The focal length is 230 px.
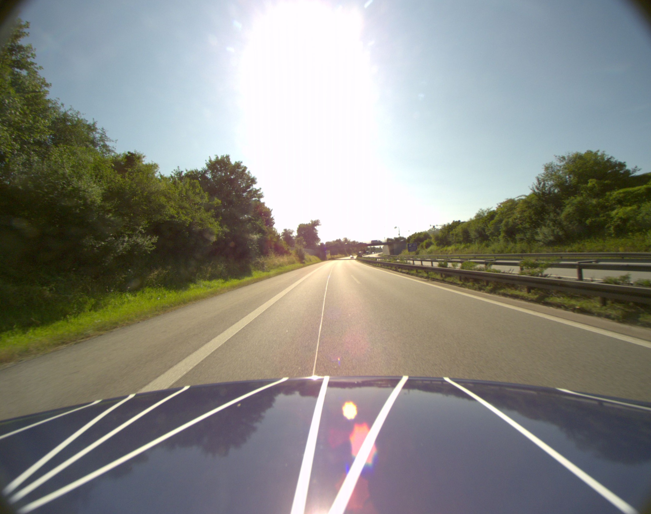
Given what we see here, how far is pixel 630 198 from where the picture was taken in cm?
1904

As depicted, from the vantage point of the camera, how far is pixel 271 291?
11.5 metres

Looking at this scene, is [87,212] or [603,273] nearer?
[603,273]

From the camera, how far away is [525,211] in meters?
29.3

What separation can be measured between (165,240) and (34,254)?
6.84 m

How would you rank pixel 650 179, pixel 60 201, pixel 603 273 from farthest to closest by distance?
pixel 650 179
pixel 60 201
pixel 603 273

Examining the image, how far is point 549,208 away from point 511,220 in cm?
530

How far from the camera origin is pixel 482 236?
38.2 metres

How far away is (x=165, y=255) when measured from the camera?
1513 centimetres

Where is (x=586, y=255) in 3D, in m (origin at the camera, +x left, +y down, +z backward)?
(-19.35, -0.12, -17.08)

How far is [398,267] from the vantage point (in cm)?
2108

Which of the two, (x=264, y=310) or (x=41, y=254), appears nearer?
(x=264, y=310)

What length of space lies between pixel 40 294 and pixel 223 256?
1832 cm

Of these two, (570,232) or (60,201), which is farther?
(570,232)

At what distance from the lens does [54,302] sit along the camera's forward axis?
7.48 metres

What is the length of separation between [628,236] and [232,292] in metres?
29.8

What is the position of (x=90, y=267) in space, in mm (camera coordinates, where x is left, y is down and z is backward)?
(10935, 506, -10891)

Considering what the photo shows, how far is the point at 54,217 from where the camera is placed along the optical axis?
8.55 metres

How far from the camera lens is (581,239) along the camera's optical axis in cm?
2194

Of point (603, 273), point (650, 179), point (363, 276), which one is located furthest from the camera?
point (650, 179)

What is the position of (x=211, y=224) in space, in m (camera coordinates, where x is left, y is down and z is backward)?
(8.51, -2.41, -17.45)

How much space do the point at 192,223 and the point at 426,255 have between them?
45006 mm

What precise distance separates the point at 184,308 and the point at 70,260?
19.3ft
